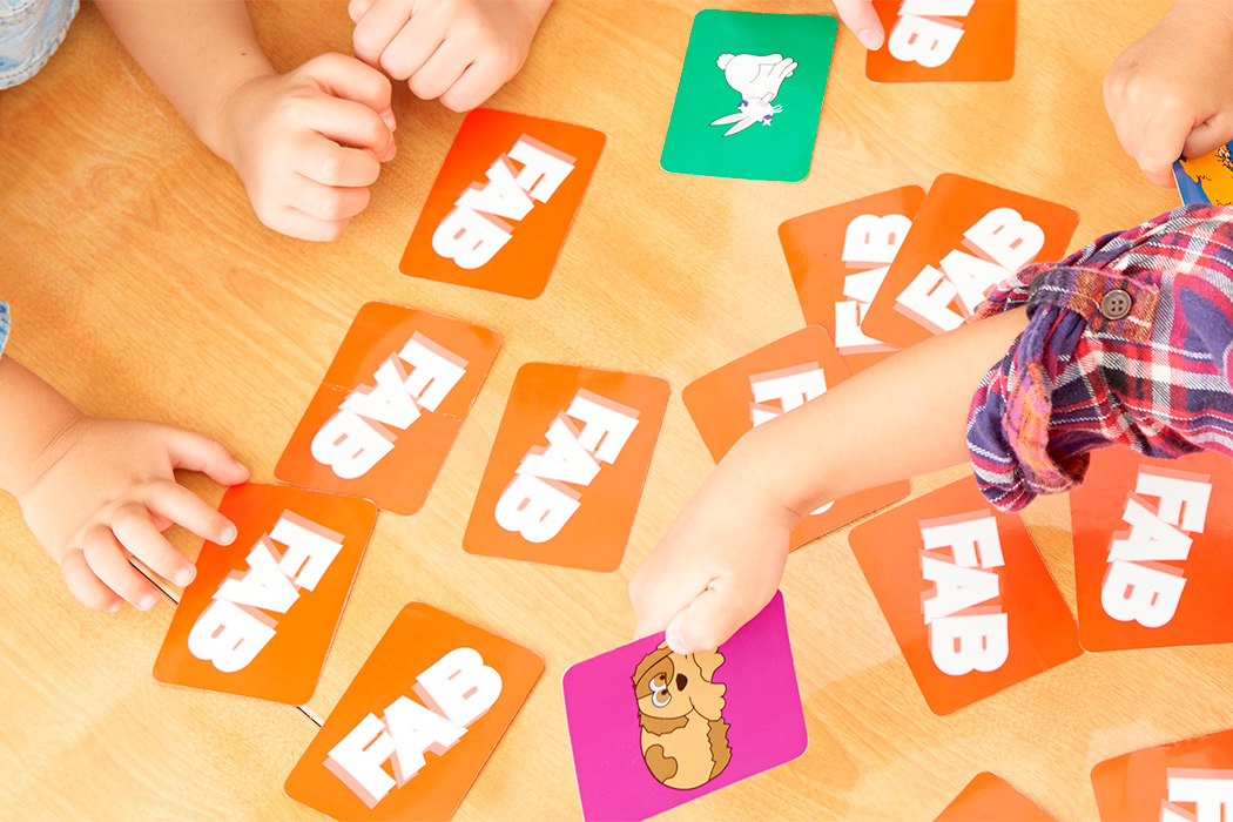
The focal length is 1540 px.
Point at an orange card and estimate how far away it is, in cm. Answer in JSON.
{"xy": [964, 595], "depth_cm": 59.8}
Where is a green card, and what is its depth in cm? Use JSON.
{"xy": [749, 95], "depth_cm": 70.1}
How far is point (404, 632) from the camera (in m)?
0.62
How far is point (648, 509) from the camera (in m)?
0.63
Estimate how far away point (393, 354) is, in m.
0.68
